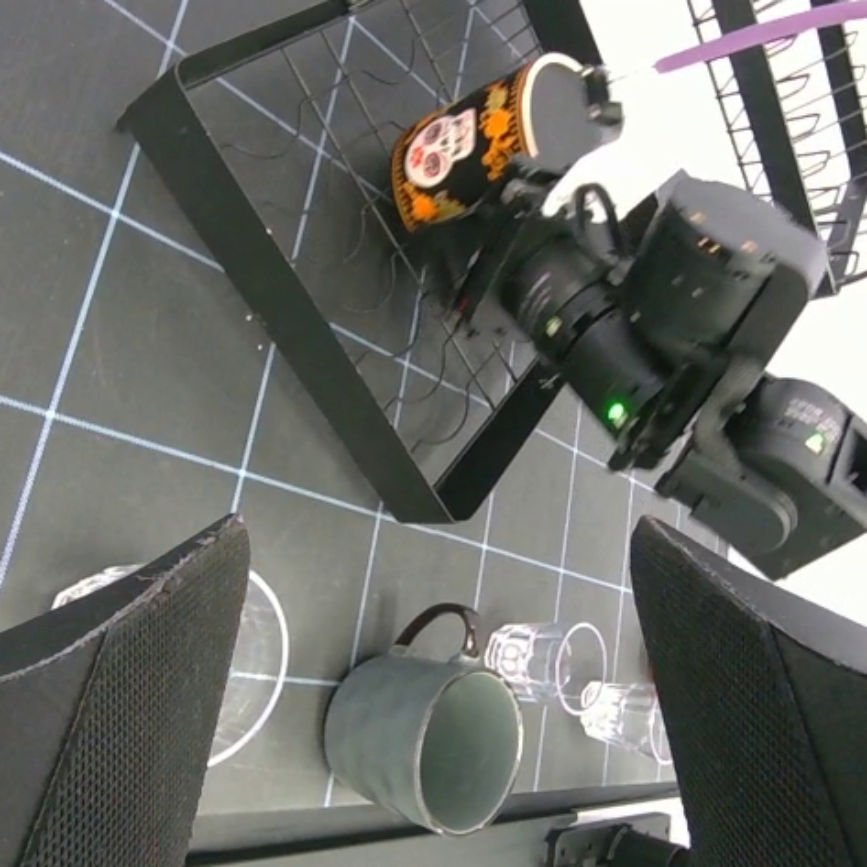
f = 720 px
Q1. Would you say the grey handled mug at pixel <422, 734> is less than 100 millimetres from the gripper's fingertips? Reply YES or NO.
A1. NO

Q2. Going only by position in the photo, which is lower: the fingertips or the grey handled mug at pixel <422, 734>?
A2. the grey handled mug at pixel <422, 734>

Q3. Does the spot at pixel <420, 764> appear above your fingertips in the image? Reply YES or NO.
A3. NO

